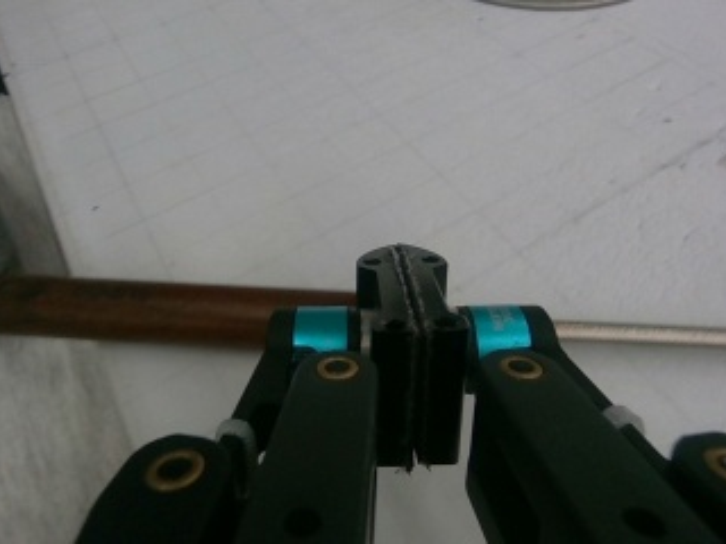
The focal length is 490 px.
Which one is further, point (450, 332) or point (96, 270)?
point (96, 270)

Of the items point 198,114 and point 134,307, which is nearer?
point 134,307

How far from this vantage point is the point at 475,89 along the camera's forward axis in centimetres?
20.0

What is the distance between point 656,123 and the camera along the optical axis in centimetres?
18.6

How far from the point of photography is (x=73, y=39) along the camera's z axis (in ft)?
0.752

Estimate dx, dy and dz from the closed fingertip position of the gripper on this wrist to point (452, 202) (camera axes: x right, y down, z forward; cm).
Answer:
(2.5, -2.9, 5.3)

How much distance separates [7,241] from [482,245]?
0.740ft

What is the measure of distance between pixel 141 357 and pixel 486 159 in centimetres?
13.0

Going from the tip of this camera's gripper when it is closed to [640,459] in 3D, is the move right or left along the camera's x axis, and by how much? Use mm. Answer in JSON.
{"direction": "right", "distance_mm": 24}

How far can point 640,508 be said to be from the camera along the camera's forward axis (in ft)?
0.151

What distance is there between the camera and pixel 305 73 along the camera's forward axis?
0.208m

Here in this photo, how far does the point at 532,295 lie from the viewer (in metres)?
0.143

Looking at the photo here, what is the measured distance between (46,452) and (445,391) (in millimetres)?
162

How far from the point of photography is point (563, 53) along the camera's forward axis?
0.697 ft

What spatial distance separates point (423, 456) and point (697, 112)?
7.29 inches

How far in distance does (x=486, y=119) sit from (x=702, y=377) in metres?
0.112

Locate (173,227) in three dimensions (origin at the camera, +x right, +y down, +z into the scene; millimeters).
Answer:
(-63, -15, 163)

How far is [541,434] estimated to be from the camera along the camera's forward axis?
0.056m

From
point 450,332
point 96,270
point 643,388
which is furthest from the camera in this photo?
point 96,270

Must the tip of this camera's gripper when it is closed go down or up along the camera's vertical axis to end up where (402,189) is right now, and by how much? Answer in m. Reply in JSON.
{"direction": "up", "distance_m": 0.035}

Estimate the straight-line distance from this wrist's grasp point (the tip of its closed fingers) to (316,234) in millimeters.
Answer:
55

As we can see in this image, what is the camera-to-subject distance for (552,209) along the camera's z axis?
0.163 m

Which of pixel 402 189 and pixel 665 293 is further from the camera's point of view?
pixel 402 189

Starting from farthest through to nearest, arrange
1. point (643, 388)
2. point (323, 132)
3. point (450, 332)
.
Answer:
point (323, 132), point (643, 388), point (450, 332)

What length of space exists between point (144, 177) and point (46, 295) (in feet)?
0.189

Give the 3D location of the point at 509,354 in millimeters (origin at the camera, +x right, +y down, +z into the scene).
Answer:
(20, 12, 69)

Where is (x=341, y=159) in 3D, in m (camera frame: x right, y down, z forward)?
(-0.008, -0.041, 0.179)
